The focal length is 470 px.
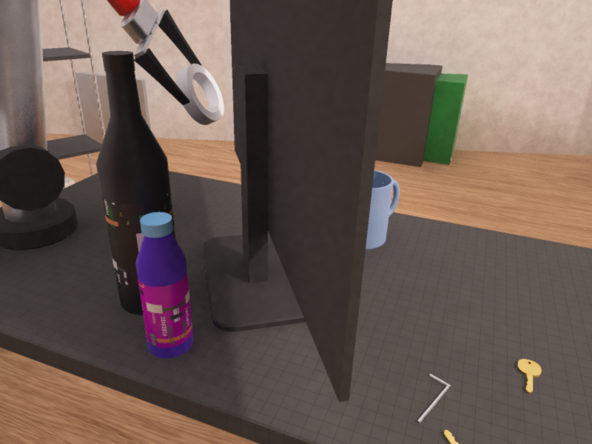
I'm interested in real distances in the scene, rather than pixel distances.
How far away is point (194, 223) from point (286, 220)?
0.350 m

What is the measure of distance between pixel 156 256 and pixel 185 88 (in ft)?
1.439

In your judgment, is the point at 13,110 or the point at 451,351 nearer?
the point at 451,351

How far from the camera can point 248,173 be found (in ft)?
1.830

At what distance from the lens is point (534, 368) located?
51.2 cm

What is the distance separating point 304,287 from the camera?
44.0 centimetres

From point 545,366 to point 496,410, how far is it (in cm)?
9.8

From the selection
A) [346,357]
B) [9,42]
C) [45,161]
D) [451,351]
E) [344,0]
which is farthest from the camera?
[45,161]

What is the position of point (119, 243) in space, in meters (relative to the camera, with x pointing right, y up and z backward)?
(-0.201, -0.025, -0.537)

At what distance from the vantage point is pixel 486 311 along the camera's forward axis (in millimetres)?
604

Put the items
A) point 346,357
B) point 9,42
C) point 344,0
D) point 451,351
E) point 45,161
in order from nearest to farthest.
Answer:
point 344,0 → point 346,357 → point 451,351 → point 9,42 → point 45,161

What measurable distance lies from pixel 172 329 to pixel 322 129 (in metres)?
0.283

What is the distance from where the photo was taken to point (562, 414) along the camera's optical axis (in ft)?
1.518

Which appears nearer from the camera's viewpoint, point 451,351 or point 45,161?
point 451,351

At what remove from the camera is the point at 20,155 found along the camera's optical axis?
25.87 inches

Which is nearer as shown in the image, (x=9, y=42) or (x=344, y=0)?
(x=344, y=0)

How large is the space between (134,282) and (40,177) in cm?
25.9

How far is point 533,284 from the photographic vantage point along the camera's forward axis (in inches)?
26.11

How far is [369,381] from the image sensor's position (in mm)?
494

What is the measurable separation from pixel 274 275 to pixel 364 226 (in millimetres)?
366

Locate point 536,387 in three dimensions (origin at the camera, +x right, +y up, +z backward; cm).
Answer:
(25.1, -17.3, -49.3)

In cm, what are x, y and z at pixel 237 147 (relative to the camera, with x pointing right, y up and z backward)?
(-10.3, 13.1, -83.4)

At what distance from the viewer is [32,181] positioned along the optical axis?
680 millimetres
